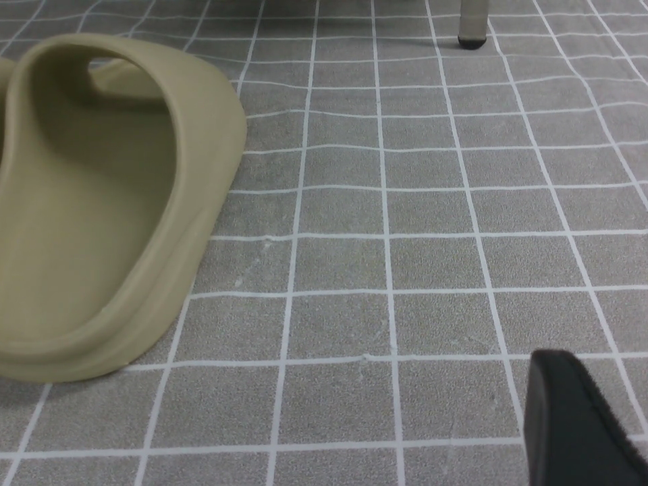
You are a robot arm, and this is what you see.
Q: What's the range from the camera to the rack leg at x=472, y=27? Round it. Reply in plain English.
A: The distance between the camera and the rack leg at x=472, y=27 comes out to 0.47 metres.
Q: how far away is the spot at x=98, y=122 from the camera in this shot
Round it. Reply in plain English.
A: Judging by eye, the spot at x=98, y=122 is 0.36 metres from the camera.
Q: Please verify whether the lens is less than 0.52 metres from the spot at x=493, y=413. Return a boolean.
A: true
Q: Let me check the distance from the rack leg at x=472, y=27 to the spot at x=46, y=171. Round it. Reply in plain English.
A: Between the rack leg at x=472, y=27 and the spot at x=46, y=171, the distance is 0.32 metres.
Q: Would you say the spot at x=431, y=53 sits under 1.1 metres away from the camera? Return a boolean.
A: true
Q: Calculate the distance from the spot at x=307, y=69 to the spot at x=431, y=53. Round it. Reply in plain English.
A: The 3D distance between the spot at x=307, y=69 and the spot at x=431, y=53 comes to 0.10 metres.
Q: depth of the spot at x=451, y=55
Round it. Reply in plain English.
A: The camera is separated from the spot at x=451, y=55 by 0.47 metres.
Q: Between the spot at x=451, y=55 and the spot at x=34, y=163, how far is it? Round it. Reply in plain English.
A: In the real scene, the spot at x=34, y=163 and the spot at x=451, y=55 are separated by 0.31 metres, point to point.
